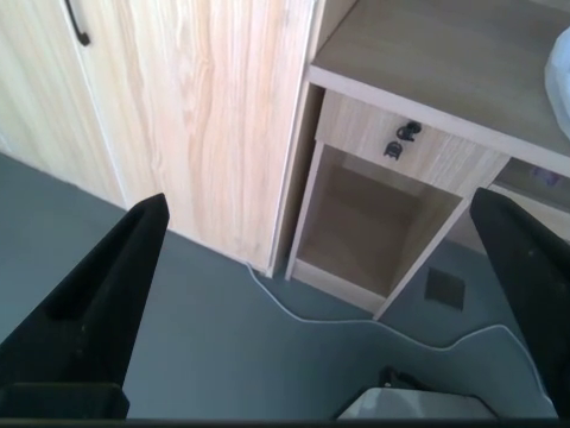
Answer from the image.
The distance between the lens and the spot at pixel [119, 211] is 115 centimeters.
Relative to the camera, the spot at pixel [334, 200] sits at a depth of 116 centimeters.
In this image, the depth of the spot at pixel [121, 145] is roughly 89 centimeters.
